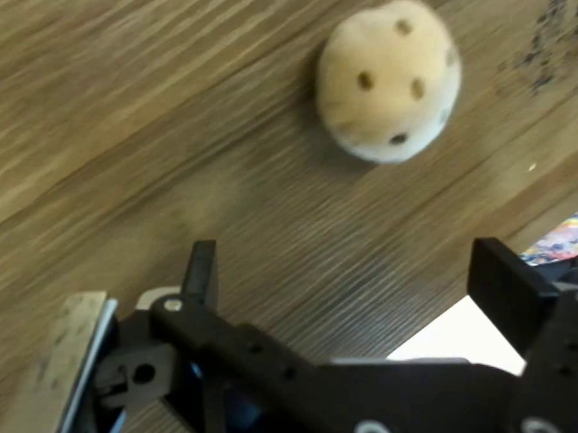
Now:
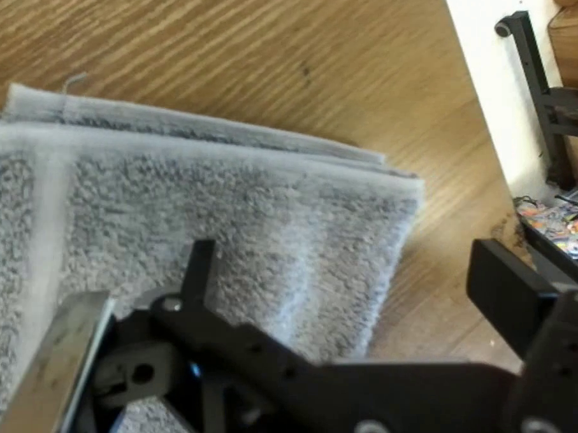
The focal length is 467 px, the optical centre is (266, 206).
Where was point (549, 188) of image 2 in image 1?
hidden
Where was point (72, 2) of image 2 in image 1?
out of view
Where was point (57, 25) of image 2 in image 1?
out of view
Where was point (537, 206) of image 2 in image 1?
hidden
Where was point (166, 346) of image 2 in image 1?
on the gripper
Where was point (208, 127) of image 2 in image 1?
out of view
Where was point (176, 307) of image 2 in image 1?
on the gripper
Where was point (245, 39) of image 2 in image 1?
out of view
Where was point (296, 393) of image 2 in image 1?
on the gripper
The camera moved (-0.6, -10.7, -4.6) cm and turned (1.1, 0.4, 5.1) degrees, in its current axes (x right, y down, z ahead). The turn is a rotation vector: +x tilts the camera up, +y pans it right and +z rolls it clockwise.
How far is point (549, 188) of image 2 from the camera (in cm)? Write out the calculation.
Same point in image 1: hidden, so can't triangulate
Depth by eye ~ 137.6 cm
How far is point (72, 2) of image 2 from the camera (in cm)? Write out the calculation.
Same point in image 1: out of view, so can't triangulate
Depth by eye ~ 13.7 cm
